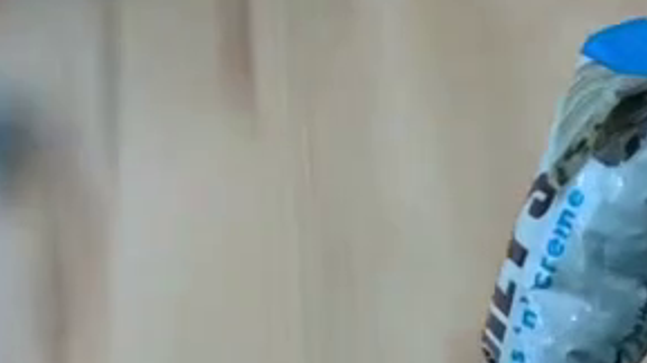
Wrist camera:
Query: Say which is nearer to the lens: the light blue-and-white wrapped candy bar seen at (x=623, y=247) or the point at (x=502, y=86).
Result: The light blue-and-white wrapped candy bar seen at (x=623, y=247)
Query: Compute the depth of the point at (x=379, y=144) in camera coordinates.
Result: 19.5 cm
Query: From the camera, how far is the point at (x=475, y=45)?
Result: 19.7 cm
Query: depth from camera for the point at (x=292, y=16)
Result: 22.2 cm
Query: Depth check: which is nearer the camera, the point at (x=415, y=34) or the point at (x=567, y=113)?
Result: The point at (x=567, y=113)
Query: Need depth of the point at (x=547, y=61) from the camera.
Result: 18.8 cm
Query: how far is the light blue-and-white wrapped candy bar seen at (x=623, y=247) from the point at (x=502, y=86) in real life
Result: 11.8 cm
